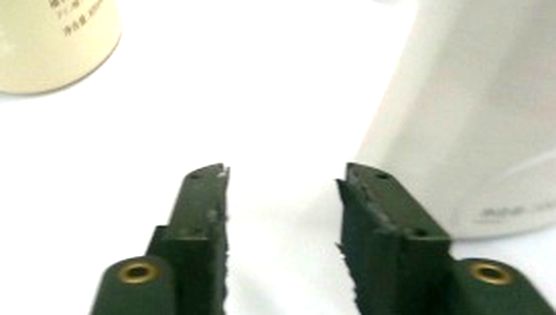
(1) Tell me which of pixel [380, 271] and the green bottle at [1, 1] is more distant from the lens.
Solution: The green bottle at [1, 1]
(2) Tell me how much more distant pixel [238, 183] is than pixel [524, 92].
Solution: 6.5 centimeters
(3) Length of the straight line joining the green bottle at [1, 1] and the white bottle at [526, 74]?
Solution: 16.7 centimeters
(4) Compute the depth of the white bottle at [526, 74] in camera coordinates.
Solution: 10.1 centimeters
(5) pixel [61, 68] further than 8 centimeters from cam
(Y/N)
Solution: Y
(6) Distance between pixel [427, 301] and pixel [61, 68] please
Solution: 17.4 centimeters
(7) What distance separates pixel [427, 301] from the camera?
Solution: 7.4 centimeters
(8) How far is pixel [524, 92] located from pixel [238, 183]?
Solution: 10.0 centimeters
